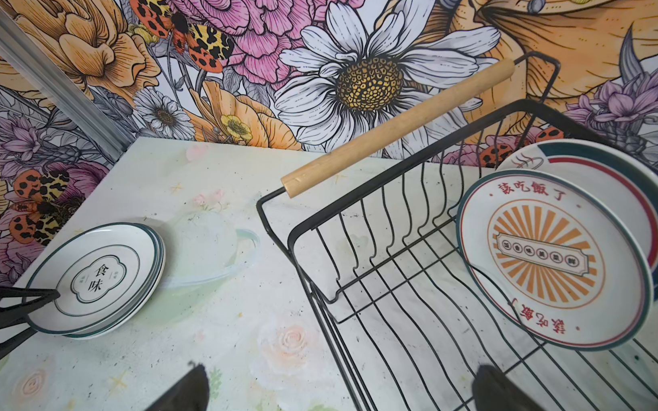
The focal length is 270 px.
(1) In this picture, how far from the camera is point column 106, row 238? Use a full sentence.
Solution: Point column 106, row 238 sits 48.0 cm from the camera.
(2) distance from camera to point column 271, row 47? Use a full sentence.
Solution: Point column 271, row 47 has a depth from the camera of 41.5 cm.
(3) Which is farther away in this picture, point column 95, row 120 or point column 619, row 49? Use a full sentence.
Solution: From the camera's viewpoint, the farther of point column 95, row 120 and point column 619, row 49 is point column 95, row 120.
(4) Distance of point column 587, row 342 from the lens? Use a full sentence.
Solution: The depth at point column 587, row 342 is 23.0 cm.
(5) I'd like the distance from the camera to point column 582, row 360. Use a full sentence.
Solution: From the lens, point column 582, row 360 is about 27.4 cm away.
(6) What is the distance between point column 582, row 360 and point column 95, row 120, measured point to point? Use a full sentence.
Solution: The Euclidean distance from point column 582, row 360 to point column 95, row 120 measures 95.5 cm.
